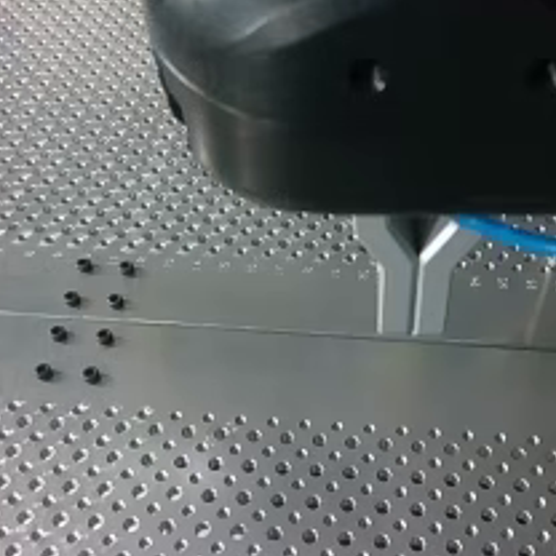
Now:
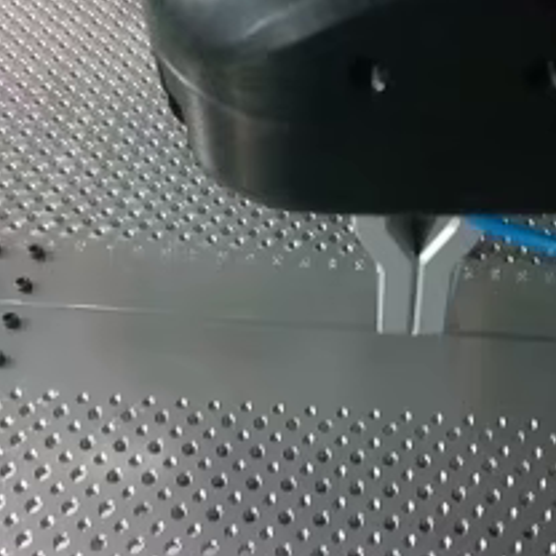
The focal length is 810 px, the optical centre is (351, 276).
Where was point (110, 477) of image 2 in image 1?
[206, 496]
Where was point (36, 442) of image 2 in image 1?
[132, 460]
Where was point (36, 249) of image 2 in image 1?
[126, 266]
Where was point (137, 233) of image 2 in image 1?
[223, 249]
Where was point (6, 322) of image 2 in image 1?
[101, 338]
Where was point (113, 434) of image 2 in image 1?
[207, 453]
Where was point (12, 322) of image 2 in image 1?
[106, 338]
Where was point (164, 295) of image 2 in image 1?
[252, 311]
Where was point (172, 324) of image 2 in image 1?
[261, 341]
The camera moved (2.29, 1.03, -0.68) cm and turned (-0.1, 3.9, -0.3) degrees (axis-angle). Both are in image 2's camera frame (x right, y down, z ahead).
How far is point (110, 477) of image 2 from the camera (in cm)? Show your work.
In image 1: (206, 496)
Lens distortion: small
Corrected for the turn = (206, 496) rotated by (0.1, -3.9, 0.3) degrees = (147, 497)
Disparity in x = 147 - 110 = 37 px
Pixels from centre = 147 - 351 = -204 px
Depth = (focal length * move right - pixels from centre * move ahead) / disparity = (810 * 2.29 - (-204) * (-0.68)) / 37 = (1854.9 - 138.72) / 37 = 1716.18 / 37 = 46.4 cm
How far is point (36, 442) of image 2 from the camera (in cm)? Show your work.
In image 1: (132, 460)
Lens distortion: small
Corrected for the turn = (132, 460) rotated by (0.1, -3.9, 0.3) degrees = (71, 461)
Disparity in x = 71 - 36 = 35 px
Pixels from centre = 71 - 351 = -280 px
Depth = (focal length * move right - pixels from centre * move ahead) / disparity = (810 * 2.29 - (-280) * (-0.68)) / 35 = (1854.9 - 190.4) / 35 = 1664.5 / 35 = 47.6 cm
